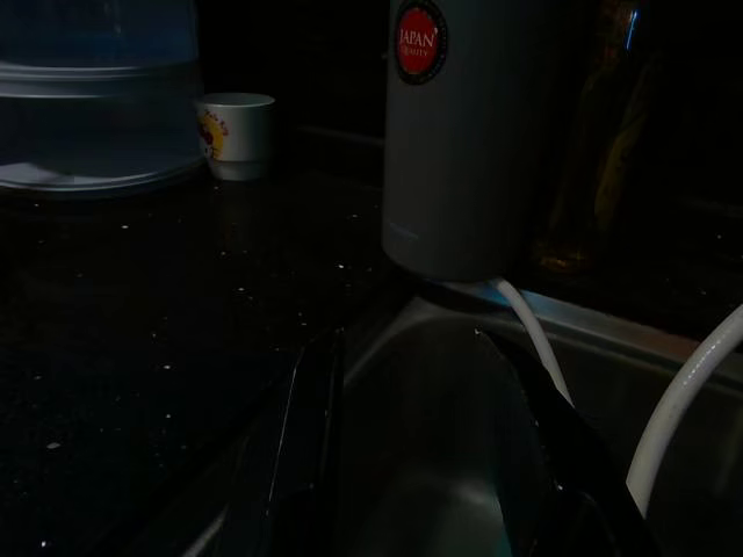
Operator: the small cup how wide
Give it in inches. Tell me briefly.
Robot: 2.9 in, roughly.
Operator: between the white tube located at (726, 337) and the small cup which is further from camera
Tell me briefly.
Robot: The small cup is deeper.
